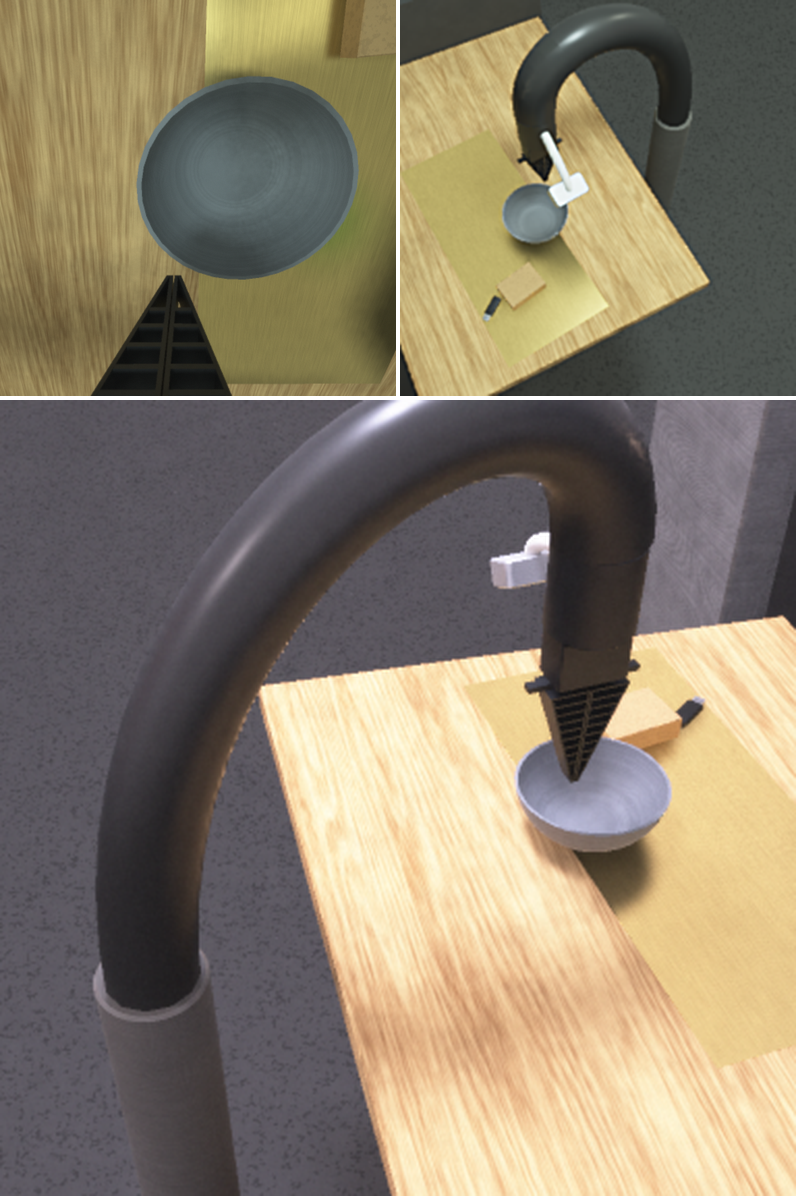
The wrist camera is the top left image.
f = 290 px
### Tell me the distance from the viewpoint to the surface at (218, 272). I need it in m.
0.213 m

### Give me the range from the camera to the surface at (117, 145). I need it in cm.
22.0 cm

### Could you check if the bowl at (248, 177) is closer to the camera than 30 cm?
yes

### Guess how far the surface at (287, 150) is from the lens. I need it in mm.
216 mm

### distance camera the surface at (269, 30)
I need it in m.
0.188 m

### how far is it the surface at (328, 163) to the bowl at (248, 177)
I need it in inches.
2.3 in

